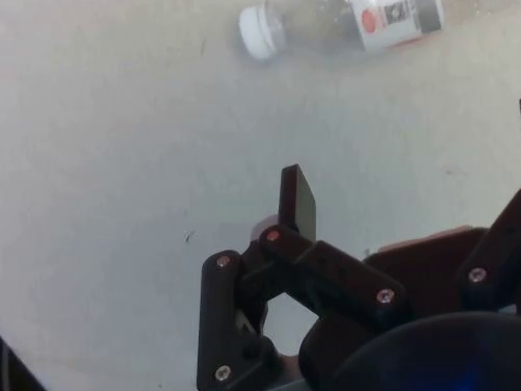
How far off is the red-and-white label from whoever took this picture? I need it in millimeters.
358 millimeters.
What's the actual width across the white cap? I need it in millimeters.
I'd put it at 26 millimeters.
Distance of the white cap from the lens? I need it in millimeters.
Maybe 387 millimeters.
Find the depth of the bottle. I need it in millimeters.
The camera is 364 millimeters from the bottle.
